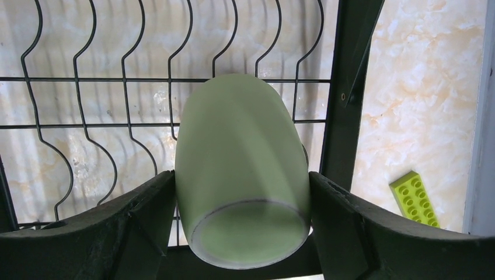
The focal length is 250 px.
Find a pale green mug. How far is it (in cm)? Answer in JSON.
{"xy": [243, 179], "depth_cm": 11.0}
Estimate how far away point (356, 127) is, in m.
0.190
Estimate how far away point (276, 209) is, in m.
0.110
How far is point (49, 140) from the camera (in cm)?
22.7
